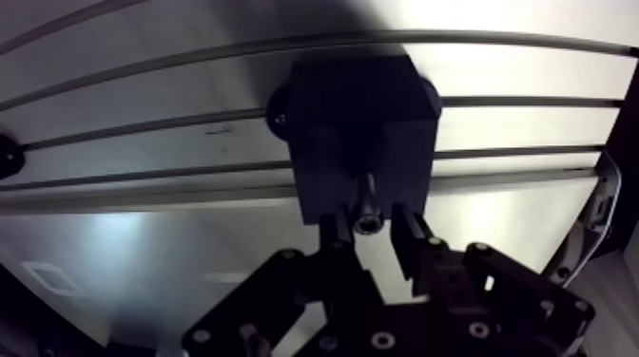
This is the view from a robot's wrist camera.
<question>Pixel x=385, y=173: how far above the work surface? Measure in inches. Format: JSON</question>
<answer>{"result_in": 2.7}</answer>
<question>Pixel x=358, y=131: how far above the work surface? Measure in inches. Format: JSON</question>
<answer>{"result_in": 2.7}</answer>
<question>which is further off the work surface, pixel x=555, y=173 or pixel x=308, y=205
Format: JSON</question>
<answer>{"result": "pixel x=308, y=205"}</answer>
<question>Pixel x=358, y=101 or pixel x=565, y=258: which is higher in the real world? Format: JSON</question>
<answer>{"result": "pixel x=358, y=101"}</answer>
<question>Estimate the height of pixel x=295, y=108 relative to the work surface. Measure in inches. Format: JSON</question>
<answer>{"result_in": 2.1}</answer>
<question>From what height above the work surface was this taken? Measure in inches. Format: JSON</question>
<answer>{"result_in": 8.3}</answer>
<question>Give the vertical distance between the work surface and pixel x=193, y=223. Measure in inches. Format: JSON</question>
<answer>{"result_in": 0.0}</answer>
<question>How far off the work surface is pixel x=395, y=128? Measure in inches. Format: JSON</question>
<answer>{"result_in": 2.7}</answer>
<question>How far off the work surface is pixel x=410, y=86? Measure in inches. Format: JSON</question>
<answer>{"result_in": 1.5}</answer>
